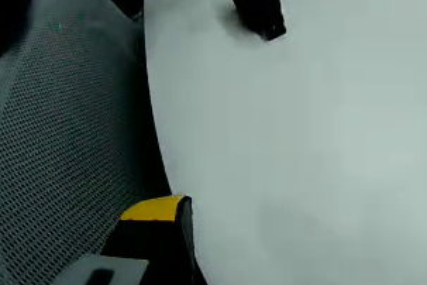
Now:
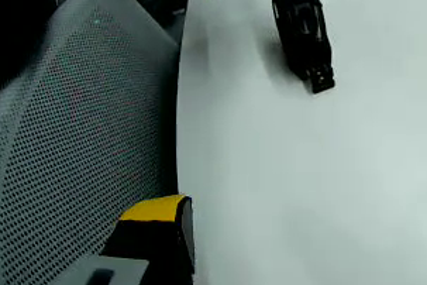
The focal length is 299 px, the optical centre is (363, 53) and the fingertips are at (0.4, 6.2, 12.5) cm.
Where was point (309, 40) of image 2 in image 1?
out of view
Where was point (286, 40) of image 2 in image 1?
[239, 0]
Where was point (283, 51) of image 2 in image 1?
[237, 11]
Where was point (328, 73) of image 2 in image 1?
[279, 22]
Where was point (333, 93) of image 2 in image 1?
[285, 40]
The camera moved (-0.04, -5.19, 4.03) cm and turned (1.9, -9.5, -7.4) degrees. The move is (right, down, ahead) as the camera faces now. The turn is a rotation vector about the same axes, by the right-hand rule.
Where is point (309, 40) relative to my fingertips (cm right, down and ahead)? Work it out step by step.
Match in image 1: out of view, so can't triangulate
Estimated depth: about 28.8 cm
Right of the camera = (x - centre x) * depth / focal length = (309 - 363) * 28.8 / 299 = -5.2 cm
Down from the camera = (y - centre y) * depth / focal length = (40 - 53) * 28.8 / 299 = -1.3 cm
Offset = (right, down, depth) - fingertips = (-5.2, -1.3, 28.8) - (0.4, 6.2, 12.5) = (-5.6, -7.5, 16.3) cm
Between the fingers? no
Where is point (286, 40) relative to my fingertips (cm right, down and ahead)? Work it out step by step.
Match in image 1: (239, 0)
Lens distortion: too large to triangulate
Estimated depth: about 30.2 cm
Right of the camera: about -7.9 cm
Down from the camera: about -1.4 cm
Offset = (right, down, depth) - fingertips = (-7.9, -1.4, 30.2) - (0.4, 6.2, 12.5) = (-8.3, -7.6, 17.7) cm
Between the fingers? no
